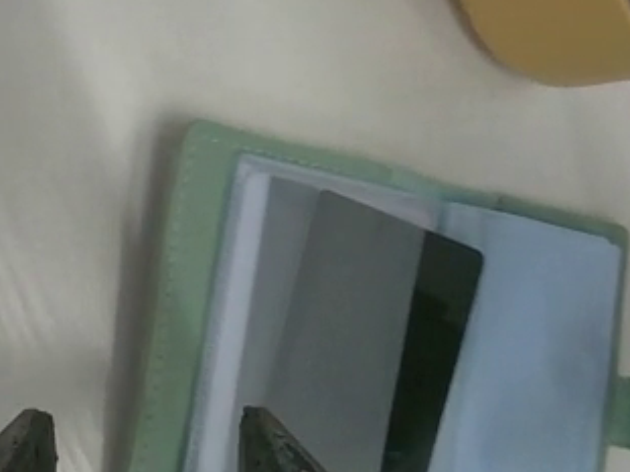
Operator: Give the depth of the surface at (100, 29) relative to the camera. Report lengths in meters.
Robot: 0.164 m.
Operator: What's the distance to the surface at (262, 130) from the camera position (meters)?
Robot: 0.190 m.
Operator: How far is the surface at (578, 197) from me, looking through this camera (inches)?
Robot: 10.3 in.
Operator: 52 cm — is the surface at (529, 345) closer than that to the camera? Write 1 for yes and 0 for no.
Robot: 1
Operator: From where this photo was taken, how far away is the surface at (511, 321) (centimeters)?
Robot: 23.4 cm.
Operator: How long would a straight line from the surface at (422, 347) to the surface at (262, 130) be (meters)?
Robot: 0.064 m.
